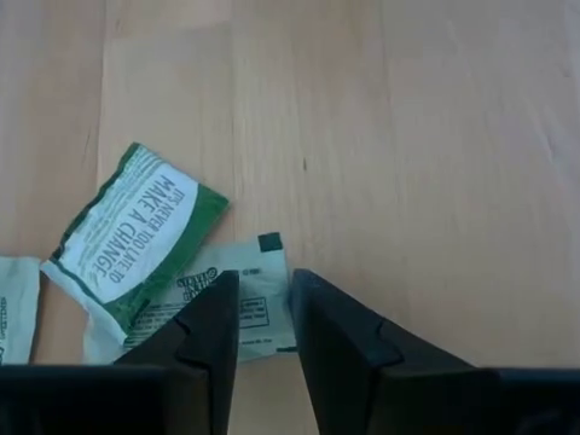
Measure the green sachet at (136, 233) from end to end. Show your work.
Real span ≈ 4.7 cm
Opposite edges: (82, 304), (183, 173)
Span in pixels = √((183 - 82)² + (304 - 173)²) = 165 px
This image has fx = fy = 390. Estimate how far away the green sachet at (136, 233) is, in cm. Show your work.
Distance from the camera = focal length · real span / span in pixels = 390 · 4.7 / 165 = 11.1 cm
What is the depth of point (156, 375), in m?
0.035
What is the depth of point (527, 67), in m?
0.091
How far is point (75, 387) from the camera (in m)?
0.035
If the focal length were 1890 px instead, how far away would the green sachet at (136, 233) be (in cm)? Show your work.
Distance from the camera = focal length · real span / span in pixels = 1890 · 4.7 / 165 = 53.8 cm
